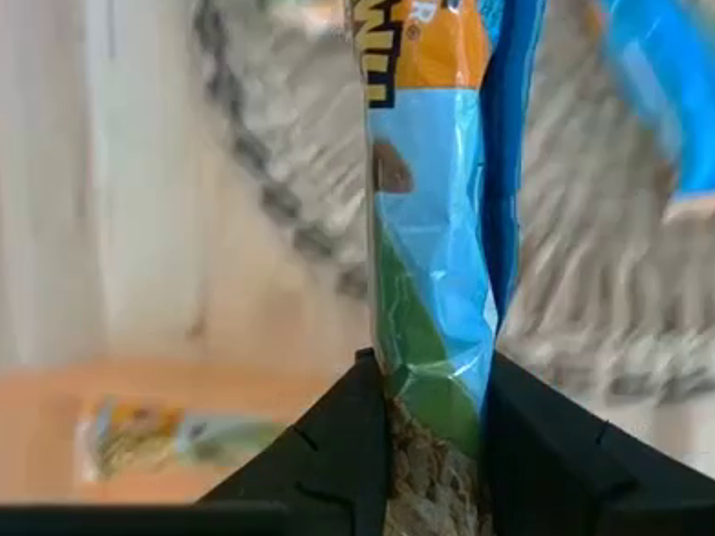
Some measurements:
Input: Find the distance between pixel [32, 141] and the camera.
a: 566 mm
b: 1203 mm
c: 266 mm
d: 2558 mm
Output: c: 266 mm
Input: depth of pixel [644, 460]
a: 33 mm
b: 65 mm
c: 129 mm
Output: b: 65 mm
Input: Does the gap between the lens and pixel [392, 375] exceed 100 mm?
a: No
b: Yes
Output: a: No
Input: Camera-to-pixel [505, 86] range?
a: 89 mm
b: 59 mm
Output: a: 89 mm
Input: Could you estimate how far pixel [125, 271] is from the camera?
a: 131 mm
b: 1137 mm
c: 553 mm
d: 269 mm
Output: d: 269 mm
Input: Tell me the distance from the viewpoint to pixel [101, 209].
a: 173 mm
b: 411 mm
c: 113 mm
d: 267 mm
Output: d: 267 mm
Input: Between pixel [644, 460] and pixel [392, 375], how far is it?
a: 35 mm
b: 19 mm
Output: a: 35 mm
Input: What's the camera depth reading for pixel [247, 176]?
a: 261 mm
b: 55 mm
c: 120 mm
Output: a: 261 mm
